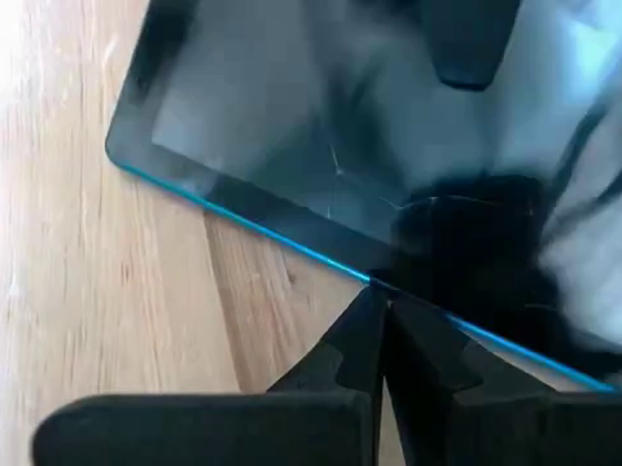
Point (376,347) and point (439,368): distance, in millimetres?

They're about 11 millimetres apart.

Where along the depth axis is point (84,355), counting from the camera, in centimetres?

I'd estimate 10.4 centimetres.

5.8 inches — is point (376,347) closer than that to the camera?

yes

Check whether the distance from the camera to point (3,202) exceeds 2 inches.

yes

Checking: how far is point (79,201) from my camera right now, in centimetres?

Point (79,201) sits about 11.8 centimetres away.

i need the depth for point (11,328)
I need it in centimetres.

Its depth is about 10.7 centimetres.

